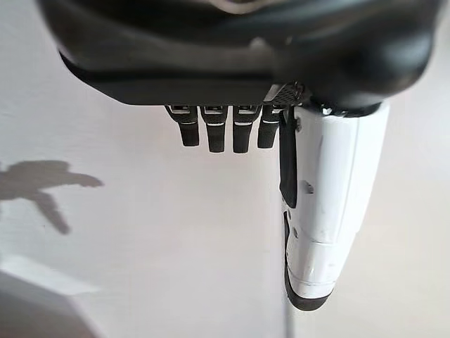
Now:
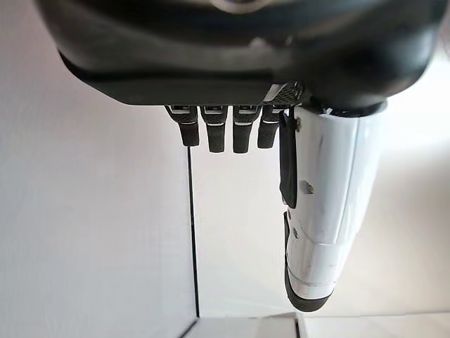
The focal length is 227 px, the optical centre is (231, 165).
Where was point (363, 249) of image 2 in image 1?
out of view
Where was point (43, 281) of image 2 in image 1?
[171, 286]
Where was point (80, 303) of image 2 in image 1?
[195, 314]
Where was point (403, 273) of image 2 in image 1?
out of view
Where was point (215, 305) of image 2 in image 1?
out of view
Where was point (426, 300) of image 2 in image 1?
out of view
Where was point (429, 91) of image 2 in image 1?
out of view
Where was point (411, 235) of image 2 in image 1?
out of view
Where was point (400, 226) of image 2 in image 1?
out of view
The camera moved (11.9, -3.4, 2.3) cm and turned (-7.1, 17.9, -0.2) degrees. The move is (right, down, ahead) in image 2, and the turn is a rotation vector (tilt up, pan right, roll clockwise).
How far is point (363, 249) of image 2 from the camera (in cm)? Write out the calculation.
Match in image 1: out of view, so can't triangulate
Depth ≈ 126.0 cm
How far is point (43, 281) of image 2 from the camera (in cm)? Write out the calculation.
Match in image 1: (171, 286)
Lens distortion: small
Corrected for the turn = (171, 286) rotated by (7.1, -17.9, 0.2) degrees = (92, 266)
Shift in x = 92 - 43 = 49 px
Pixels from centre = 92 - 231 = -139 px
Depth = (focal length · move right - pixels from centre · move ahead) / shift = (227 · 11.9 - (-139) · 2.3) / 49 = (2701.3 - (-319.7)) / 49 = 3021 / 49 = 61.7 cm
